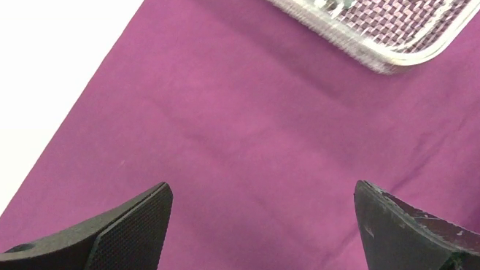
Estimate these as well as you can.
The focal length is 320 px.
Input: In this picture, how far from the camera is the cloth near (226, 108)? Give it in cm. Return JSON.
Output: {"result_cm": 29.0}
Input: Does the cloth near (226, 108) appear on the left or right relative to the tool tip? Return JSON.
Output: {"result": "left"}
